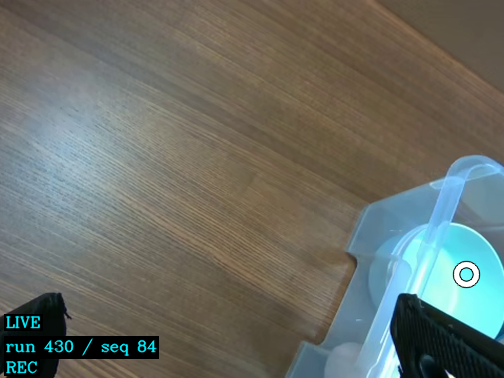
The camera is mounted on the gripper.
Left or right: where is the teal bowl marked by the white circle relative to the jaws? Right
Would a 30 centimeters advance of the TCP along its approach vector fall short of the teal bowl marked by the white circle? No
